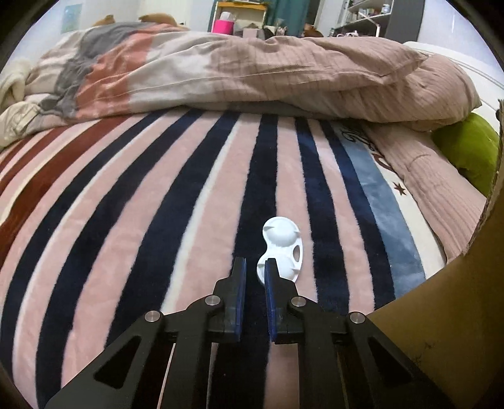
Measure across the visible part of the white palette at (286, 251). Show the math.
Real size: about 2.9 cm
Edge pixels: (266, 249), (302, 254)
Apparent size = sqrt((302 - 266)^2 + (254 - 249)^2) = 36 px
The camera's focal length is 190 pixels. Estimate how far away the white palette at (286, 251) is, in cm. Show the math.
Depth = focal length * real size / apparent size = 190 * 2.9 / 36 = 15.3 cm
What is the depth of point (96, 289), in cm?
9.8
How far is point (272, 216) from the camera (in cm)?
17.3
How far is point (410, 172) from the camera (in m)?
0.263
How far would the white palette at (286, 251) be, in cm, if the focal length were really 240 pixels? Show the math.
Depth = focal length * real size / apparent size = 240 * 2.9 / 36 = 19.3 cm
